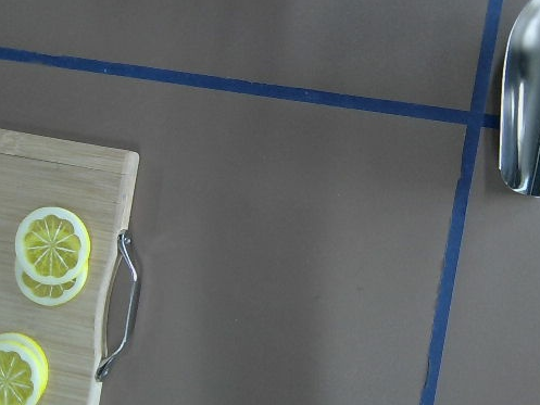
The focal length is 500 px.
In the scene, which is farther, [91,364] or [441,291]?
[91,364]

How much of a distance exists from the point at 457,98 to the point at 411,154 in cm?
5.4

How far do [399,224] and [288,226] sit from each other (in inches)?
3.30

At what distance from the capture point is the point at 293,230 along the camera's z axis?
1.263ft

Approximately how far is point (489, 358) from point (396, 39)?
24.7 centimetres

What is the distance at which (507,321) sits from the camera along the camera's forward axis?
361 millimetres

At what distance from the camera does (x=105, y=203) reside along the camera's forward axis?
390 mm

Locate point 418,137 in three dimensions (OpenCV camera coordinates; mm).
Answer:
(111, -49, 369)

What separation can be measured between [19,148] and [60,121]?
3.7 cm

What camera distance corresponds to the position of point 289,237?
15.19 inches

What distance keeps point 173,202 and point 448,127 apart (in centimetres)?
21.8

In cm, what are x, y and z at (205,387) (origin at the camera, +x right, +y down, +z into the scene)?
(-5.0, 14.4, 39.8)

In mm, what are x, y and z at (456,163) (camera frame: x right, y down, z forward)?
(138, -29, 365)

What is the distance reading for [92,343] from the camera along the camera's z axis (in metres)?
0.394

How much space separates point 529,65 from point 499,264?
0.465 feet

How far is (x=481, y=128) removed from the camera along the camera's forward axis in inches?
14.24

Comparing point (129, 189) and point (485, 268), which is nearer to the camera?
point (485, 268)

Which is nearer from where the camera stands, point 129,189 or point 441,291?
point 441,291

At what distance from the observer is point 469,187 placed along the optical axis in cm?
36.4

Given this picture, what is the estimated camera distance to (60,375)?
39.8cm

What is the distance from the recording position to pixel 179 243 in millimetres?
399
